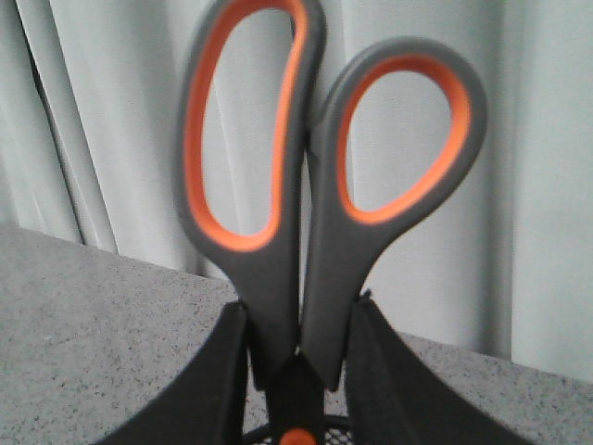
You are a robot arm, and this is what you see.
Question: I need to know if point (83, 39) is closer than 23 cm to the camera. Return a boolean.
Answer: false

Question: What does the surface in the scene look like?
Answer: Grey and speckled

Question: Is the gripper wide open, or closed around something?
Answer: Closed around something

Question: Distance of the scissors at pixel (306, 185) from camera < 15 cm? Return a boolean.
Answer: true

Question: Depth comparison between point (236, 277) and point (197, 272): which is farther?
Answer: point (197, 272)

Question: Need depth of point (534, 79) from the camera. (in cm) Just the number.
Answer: 26.8

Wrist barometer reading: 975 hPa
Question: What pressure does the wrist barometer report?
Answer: 975 hPa

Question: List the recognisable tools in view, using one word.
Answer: Scissors

